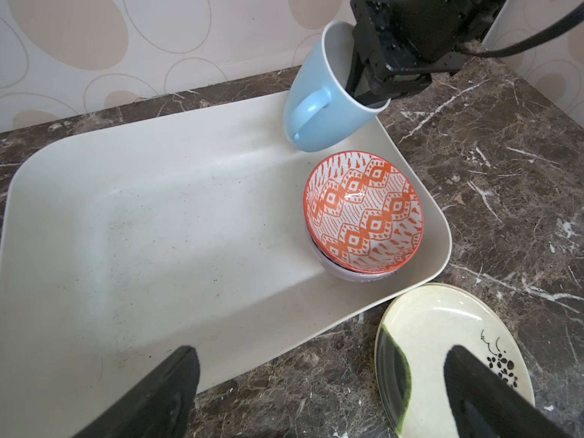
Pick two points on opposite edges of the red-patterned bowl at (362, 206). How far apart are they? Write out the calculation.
Physical size ~ 11.7 cm
Edges: (316, 166), (409, 259)
Apparent size = sqrt((409 - 316)**2 + (259 - 166)**2) = 132 px
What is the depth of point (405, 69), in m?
0.189
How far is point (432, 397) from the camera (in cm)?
23.7
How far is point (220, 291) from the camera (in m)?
0.269
